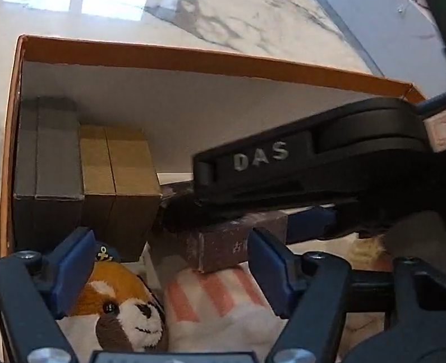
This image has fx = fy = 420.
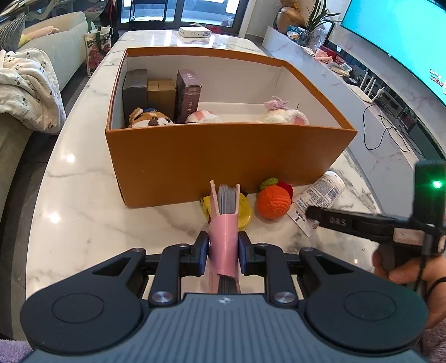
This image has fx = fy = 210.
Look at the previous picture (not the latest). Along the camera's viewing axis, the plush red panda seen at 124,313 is 18.2 cm out.
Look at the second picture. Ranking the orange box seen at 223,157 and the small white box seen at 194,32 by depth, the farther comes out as the small white box.
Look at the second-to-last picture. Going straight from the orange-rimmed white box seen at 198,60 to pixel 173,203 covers 8.5 cm.
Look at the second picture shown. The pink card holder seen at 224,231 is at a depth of 12.7 cm.
